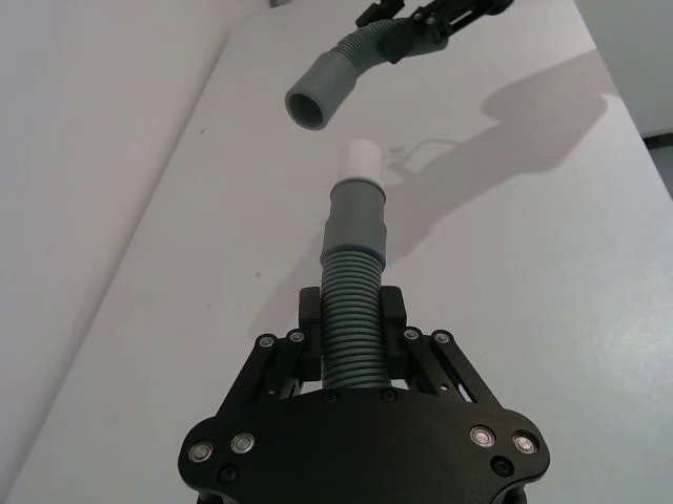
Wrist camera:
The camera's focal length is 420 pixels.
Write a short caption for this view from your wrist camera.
Two robot grippers work with hose ends above a plain white surface.
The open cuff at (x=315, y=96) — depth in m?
Approximately 0.20 metres.
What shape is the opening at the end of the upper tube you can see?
Round
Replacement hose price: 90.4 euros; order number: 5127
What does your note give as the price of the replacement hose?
The replacement hose costs 90.4 euros.
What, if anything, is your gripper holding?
My gripper is holding a ribbed, grey-green flexible hose.
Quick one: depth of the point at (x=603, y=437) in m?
Looks like 0.21 metres.
